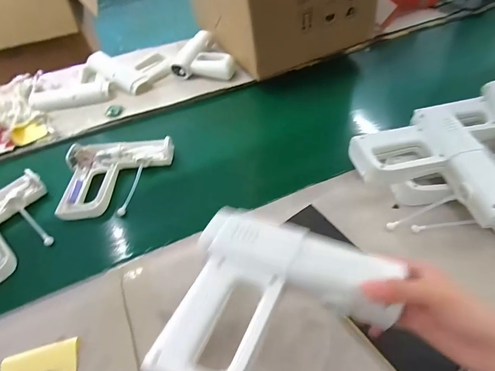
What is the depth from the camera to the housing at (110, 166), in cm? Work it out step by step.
Edges: (66, 162), (173, 155)
True size parallel to the image plane: about 22.3 cm
Apparent size = sqrt((173 - 66)^2 + (162 - 155)^2) = 107 px
Focal length: about 310 px
Distance from the camera = focal length * true size / apparent size = 310 * 22.3 / 107 = 64.6 cm
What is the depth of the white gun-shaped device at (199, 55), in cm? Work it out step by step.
Edges: (170, 66), (236, 66)
True size parallel to the image plane: about 19.3 cm
Apparent size = 236 - 170 = 66 px
Distance from the camera = focal length * true size / apparent size = 310 * 19.3 / 66 = 90.7 cm
